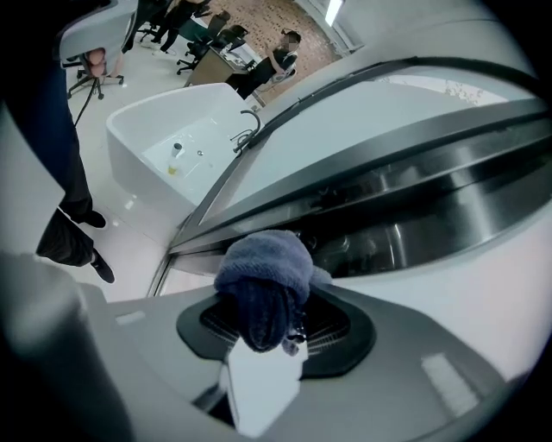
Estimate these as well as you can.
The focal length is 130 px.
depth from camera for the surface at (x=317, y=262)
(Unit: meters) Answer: approx. 0.162 m
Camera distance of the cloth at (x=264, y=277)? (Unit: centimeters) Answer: approx. 7.7 cm
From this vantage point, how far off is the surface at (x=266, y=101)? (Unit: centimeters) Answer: approx. 255.5 cm
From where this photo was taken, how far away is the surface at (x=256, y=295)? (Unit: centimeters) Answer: approx. 7.8 cm
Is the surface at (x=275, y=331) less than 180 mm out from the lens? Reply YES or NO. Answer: YES
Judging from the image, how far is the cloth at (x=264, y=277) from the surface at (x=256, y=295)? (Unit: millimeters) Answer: approx. 16 mm
